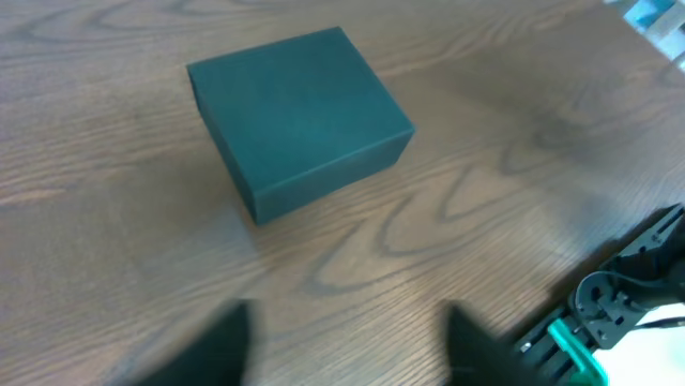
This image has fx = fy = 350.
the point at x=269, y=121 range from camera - 37 cm.
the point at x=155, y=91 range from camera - 46 cm.
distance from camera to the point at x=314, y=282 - 39 cm.
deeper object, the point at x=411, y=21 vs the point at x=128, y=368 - The point at x=411, y=21.
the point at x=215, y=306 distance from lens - 36 cm.
